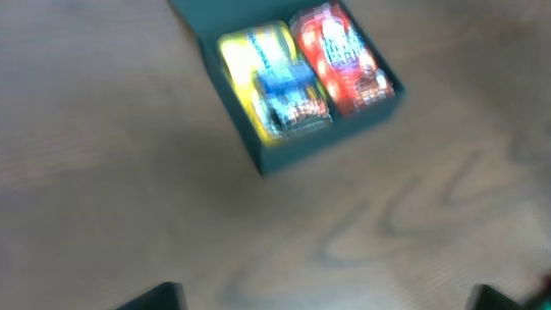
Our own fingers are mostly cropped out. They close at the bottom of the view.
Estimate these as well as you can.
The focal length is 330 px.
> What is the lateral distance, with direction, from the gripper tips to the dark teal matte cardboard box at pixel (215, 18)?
Left: 133 millimeters.
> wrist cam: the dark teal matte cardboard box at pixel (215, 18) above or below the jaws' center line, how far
Up: 77 millimeters.
